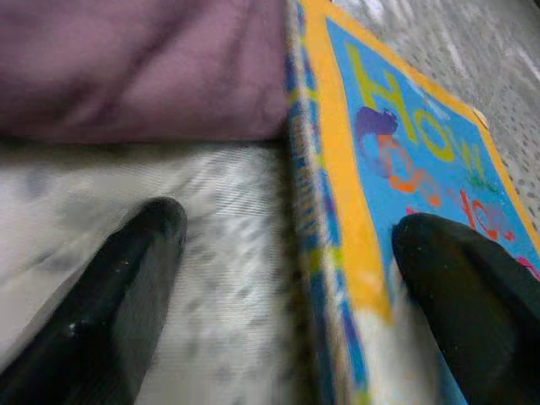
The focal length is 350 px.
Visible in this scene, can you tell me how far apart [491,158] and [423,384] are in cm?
17.3

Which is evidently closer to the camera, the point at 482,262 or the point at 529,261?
the point at 482,262

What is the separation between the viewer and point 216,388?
8.2cm

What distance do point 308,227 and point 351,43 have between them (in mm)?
105

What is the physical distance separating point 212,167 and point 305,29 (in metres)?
0.065

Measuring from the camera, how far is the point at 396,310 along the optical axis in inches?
3.44

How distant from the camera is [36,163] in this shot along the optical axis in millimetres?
85

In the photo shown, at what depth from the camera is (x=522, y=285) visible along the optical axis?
0.060m

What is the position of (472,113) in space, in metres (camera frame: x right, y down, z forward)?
(0.142, -0.063, 0.237)

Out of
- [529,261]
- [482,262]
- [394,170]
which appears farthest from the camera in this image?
[529,261]

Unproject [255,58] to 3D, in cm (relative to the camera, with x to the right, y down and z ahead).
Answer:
(-0.4, -4.3, 10.2)

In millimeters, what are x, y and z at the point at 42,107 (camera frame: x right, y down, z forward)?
(-46, -19, 70)

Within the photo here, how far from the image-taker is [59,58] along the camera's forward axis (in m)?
0.066

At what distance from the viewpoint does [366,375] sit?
0.239 ft

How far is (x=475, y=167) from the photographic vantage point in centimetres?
17.6

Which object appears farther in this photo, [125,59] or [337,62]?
[337,62]

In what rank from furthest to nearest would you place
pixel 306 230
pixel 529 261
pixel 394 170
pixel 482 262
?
1. pixel 529 261
2. pixel 394 170
3. pixel 306 230
4. pixel 482 262

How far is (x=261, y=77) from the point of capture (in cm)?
10.1

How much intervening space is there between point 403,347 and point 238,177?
0.068m

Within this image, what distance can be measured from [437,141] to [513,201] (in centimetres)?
7.2

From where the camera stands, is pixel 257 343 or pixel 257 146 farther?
pixel 257 146

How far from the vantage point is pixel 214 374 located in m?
0.084
